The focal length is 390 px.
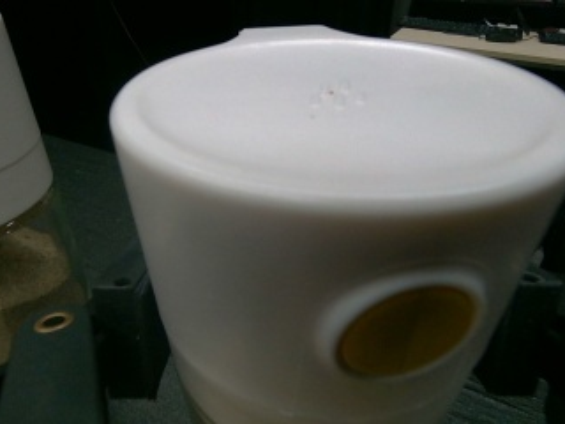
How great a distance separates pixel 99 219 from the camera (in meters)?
0.49

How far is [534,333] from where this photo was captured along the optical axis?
0.07m

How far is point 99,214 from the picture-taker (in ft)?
1.63

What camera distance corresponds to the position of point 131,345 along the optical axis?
71mm

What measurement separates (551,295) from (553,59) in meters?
1.46

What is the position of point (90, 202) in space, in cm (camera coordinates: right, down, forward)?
(-26.3, -1.3, 51.7)

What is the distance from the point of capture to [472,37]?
135.4 centimetres

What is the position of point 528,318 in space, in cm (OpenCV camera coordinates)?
(4.6, 2.0, 7.3)

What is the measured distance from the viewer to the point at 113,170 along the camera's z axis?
23.47 inches

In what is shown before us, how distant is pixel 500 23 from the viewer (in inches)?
54.18

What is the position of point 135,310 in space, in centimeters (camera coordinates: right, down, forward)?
(-2.7, 1.8, 7.0)

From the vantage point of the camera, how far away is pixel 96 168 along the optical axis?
598 millimetres

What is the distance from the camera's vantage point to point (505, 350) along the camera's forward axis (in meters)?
0.07
